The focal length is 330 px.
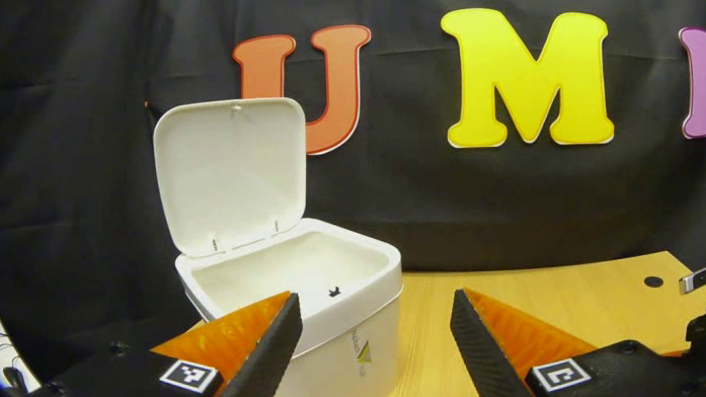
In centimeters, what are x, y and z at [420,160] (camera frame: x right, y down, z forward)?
(12.7, -8.0, 59.0)

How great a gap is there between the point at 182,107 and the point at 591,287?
31.64 inches

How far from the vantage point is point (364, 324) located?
11.54 inches

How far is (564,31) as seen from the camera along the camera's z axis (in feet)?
1.431

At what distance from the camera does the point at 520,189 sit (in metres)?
0.560

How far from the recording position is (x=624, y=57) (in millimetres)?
405

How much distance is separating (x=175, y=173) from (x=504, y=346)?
320mm

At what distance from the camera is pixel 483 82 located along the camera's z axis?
513mm

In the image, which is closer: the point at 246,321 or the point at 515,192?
the point at 246,321

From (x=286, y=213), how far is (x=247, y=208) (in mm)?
60

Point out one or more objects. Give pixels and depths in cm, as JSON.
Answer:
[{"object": "bin", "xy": [312, 330], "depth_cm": 24.3}]

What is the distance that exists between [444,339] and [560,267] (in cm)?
37.0

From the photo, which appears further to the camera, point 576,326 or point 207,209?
point 576,326

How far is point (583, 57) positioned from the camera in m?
0.441

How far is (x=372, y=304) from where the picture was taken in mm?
292

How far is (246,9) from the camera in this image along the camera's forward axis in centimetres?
59.4

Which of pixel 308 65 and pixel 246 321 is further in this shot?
pixel 308 65

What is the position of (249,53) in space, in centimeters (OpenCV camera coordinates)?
(-23.4, -35.0, 61.3)
